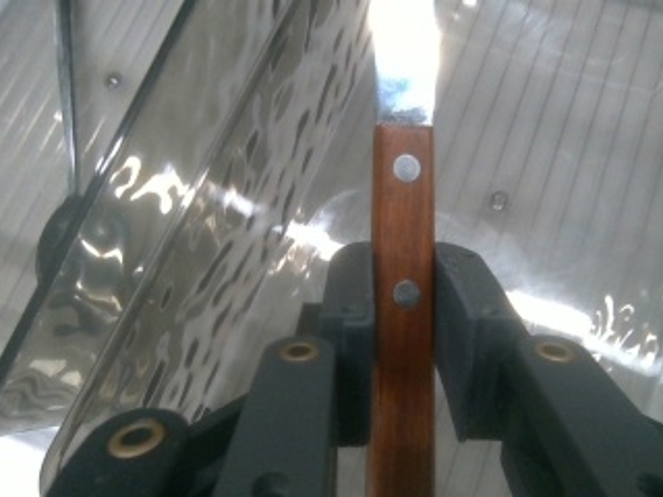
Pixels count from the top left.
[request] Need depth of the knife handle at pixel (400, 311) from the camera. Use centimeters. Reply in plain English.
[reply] I'd estimate 8.6 cm.
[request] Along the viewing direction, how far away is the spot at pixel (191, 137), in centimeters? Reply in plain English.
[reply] 14.6 cm, roughly.
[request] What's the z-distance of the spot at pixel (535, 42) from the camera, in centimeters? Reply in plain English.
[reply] The depth is 19.5 cm.
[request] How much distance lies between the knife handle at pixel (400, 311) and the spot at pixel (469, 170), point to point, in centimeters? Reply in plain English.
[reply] I get 11.4 cm.
